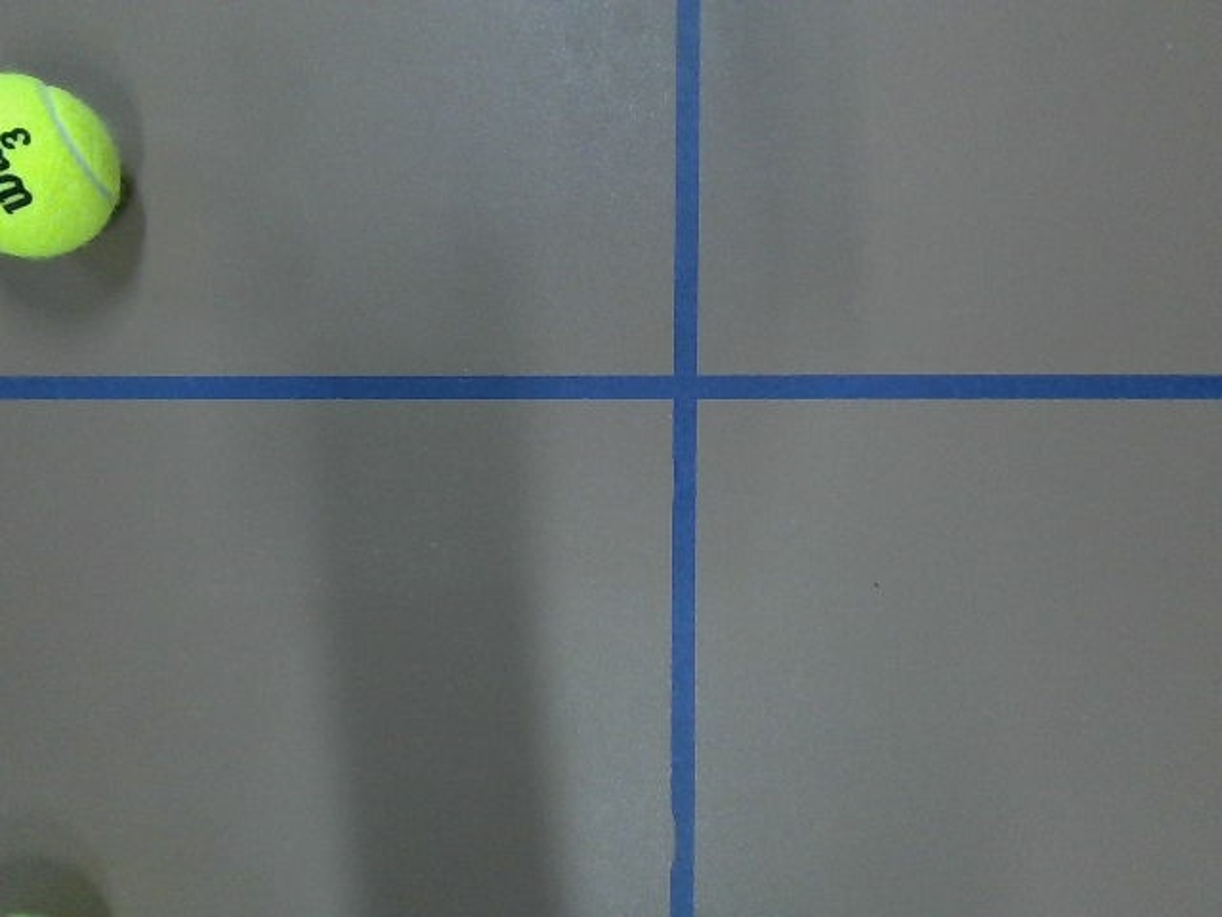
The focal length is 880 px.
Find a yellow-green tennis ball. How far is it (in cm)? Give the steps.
Location: (62, 180)
Edge pixels: (60, 90), (60, 253)
Size in the image = 253 − 90 = 163 px
Real size ≈ 6.0 cm
Distance = focal length × real size / size in the image = 880 × 6.0 / 163 = 32.4 cm
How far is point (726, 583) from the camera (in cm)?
37.5
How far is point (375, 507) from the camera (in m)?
0.379
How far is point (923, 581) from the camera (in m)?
0.373
